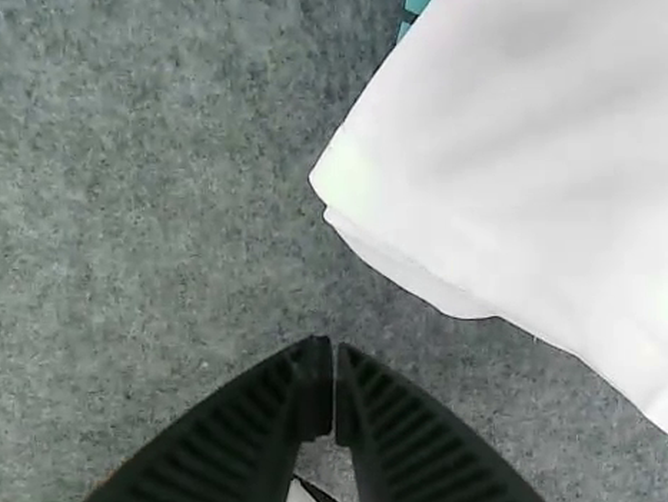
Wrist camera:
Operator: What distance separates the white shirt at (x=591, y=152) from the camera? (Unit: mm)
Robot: 172 mm
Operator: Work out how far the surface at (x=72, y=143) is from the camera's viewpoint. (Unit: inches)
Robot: 9.0 in
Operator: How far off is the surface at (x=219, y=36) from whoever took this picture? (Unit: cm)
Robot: 21.7 cm
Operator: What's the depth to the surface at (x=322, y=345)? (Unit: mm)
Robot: 131 mm
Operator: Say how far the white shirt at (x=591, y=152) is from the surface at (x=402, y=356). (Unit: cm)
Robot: 11.0 cm
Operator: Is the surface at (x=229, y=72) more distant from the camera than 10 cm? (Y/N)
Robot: Y
